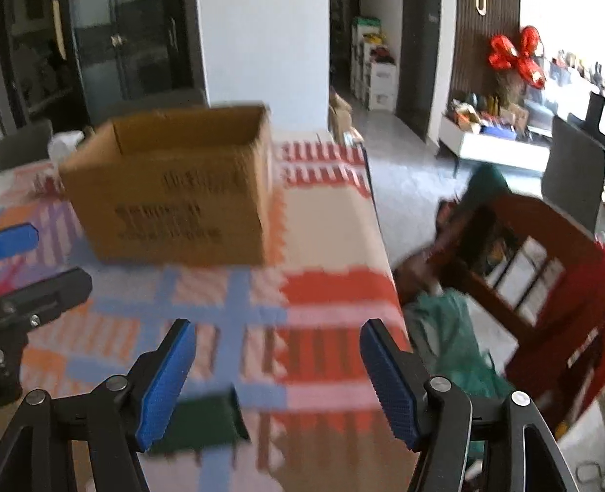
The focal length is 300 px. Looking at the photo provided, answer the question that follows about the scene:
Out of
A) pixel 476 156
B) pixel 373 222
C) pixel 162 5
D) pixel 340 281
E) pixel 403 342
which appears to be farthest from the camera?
pixel 476 156

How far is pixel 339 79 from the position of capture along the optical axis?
4.115m

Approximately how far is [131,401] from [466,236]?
533 millimetres

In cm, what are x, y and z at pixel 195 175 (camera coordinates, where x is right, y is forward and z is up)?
(-9.6, 25.7, 6.4)

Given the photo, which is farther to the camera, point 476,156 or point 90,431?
point 476,156

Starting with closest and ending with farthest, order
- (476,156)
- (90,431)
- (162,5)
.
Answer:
1. (90,431)
2. (162,5)
3. (476,156)

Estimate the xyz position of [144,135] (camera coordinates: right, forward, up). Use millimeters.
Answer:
(-222, 364, 156)

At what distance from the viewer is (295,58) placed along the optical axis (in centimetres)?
121.3

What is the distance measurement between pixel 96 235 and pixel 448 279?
0.565m

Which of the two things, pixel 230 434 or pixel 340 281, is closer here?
pixel 230 434

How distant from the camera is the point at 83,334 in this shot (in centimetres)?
25.9

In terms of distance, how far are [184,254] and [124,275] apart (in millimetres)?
90

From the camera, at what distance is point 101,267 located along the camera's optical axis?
33.9 cm

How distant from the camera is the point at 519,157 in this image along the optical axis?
1.944 meters

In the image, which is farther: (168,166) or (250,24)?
(250,24)

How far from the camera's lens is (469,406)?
0.065m

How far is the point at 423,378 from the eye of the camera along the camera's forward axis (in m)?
0.080

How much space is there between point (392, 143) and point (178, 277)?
2.594 m

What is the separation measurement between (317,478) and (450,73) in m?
2.584

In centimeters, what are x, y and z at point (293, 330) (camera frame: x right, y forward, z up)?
(-0.8, 28.5, -8.2)

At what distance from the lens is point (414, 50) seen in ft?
8.563

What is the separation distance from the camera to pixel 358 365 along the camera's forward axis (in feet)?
0.841

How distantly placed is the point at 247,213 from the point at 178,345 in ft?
0.675
